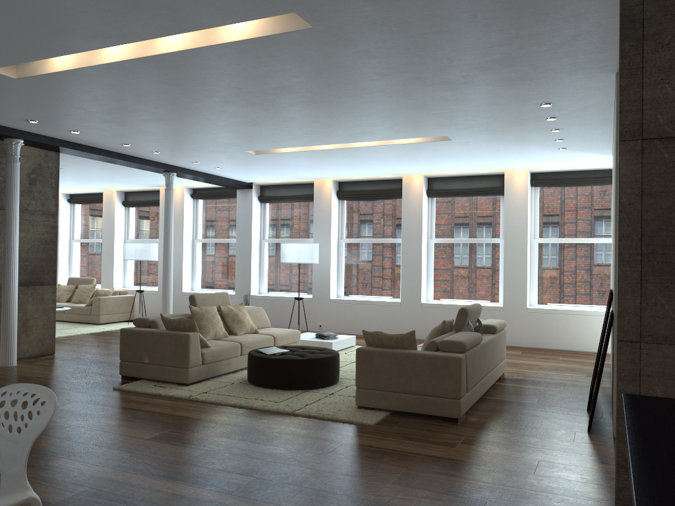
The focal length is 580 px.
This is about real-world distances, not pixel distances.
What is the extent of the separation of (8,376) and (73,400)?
1.65 meters

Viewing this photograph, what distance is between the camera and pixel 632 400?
201 centimetres

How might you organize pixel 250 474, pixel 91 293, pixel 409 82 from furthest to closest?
pixel 91 293, pixel 409 82, pixel 250 474

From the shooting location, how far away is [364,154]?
867 centimetres

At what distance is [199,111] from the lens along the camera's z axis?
249 inches

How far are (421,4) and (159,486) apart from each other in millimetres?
3379

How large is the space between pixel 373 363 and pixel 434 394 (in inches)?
24.6

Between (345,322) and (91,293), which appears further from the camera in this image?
(91,293)

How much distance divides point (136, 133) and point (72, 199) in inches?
328

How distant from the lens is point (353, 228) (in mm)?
11634

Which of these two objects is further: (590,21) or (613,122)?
(613,122)

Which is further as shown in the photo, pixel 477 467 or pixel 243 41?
pixel 243 41

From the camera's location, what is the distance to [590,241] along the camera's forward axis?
9.78 metres

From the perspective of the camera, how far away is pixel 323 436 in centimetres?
467

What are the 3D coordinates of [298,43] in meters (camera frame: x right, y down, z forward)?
(-0.29, -1.54, 4.29)

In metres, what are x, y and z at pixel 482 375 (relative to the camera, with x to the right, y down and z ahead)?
(1.49, 1.26, 5.99)

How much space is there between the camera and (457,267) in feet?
35.1

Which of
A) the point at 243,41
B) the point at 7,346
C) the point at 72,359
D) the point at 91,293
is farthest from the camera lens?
the point at 91,293

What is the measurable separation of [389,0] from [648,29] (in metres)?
1.46

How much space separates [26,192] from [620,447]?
7.76 m

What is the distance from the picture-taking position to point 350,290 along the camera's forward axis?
11599 millimetres

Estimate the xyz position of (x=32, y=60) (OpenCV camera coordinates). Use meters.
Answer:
(-2.48, -1.57, 4.76)

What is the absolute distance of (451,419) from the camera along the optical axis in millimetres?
5136
